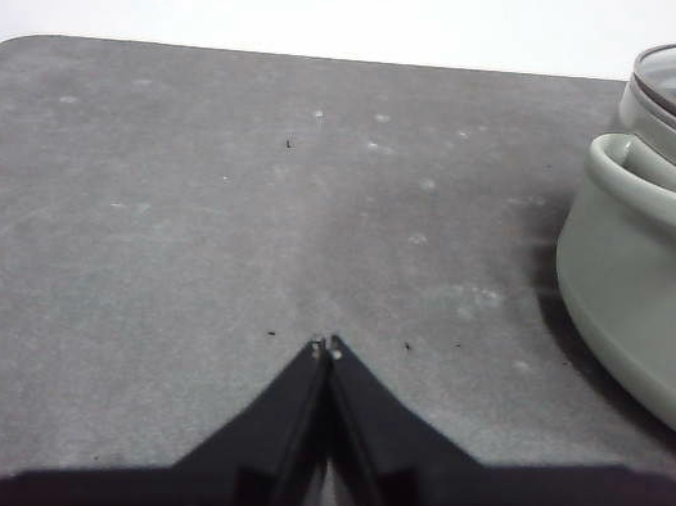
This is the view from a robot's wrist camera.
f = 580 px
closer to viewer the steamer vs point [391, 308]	the steamer
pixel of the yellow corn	can't see any yellow corn
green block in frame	false
